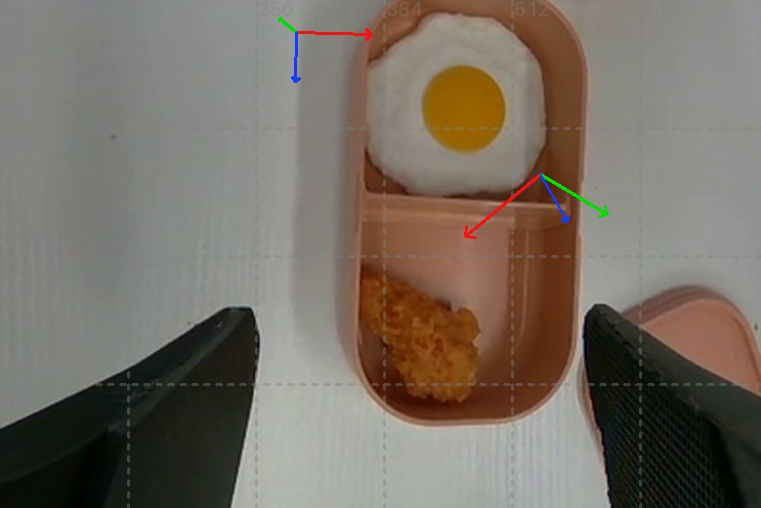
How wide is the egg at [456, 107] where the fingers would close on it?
around 8.4 cm
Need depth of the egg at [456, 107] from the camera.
around 34.8 cm
